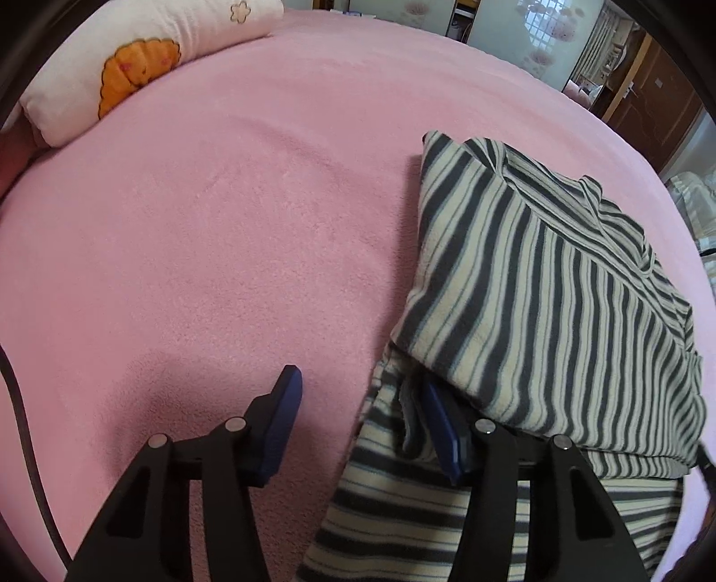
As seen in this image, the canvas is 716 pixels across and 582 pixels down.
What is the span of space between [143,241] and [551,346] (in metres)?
0.228

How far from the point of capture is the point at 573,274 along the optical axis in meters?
0.142

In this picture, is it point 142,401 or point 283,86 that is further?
point 283,86

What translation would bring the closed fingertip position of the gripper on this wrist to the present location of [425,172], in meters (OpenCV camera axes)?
(0.038, -0.107, 0.006)

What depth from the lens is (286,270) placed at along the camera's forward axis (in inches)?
5.01

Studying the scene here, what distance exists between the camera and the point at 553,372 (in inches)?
4.22

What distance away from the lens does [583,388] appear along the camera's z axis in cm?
11.0

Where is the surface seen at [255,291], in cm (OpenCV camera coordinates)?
(-4.7, -0.5, 12.1)

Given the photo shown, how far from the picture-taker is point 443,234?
12.0 centimetres

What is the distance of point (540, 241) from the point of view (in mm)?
145

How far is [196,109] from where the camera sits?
0.571ft

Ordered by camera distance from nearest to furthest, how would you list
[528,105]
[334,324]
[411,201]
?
[334,324], [411,201], [528,105]

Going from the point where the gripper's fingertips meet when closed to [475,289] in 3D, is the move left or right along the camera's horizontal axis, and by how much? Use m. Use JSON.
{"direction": "right", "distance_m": 0.050}

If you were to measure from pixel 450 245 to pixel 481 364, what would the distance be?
0.181 ft

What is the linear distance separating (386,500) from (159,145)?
27.3cm

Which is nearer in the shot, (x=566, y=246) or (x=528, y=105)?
(x=566, y=246)

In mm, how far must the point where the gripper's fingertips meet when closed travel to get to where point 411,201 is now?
104

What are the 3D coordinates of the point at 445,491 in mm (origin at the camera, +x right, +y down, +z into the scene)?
(37, 78, 91)

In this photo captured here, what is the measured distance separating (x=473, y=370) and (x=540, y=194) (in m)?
0.164

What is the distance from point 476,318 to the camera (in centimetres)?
10.2

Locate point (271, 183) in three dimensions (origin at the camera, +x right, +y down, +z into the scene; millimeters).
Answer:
(-51, -70, 147)

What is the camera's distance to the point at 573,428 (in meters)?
0.098

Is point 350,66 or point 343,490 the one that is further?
point 350,66

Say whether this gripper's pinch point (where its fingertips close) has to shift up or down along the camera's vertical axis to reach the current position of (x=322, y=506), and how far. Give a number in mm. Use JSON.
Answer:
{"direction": "down", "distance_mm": 47}

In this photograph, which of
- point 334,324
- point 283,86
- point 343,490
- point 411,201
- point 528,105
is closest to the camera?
point 343,490

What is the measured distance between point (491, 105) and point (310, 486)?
40.4 centimetres

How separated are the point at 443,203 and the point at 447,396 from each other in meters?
0.093
